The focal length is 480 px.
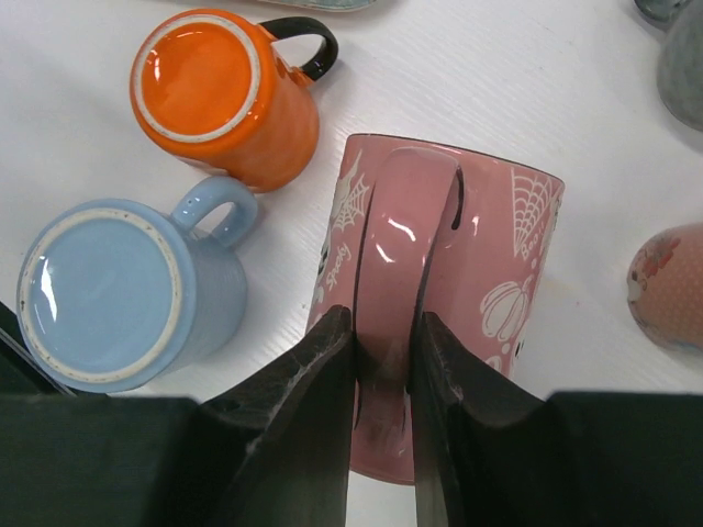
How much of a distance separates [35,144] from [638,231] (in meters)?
0.426

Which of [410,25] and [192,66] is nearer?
[192,66]

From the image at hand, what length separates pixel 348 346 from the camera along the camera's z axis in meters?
0.120

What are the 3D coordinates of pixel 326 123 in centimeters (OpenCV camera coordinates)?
(-1.6, -9.6, 32.5)

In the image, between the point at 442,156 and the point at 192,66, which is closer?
the point at 442,156

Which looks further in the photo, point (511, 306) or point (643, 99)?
point (643, 99)

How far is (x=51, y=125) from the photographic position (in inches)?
14.28

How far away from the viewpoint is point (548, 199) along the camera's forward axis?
0.549 feet

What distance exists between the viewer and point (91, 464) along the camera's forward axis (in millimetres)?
32

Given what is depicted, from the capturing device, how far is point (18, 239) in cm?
36.3

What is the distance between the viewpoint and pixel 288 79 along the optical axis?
267 millimetres

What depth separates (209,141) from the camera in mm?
248

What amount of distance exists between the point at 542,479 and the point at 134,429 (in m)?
0.034

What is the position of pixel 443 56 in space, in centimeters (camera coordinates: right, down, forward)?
(6.2, -13.9, 31.3)

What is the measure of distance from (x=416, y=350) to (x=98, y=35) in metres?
0.363

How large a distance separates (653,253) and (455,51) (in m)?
0.181

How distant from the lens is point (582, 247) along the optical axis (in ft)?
0.954
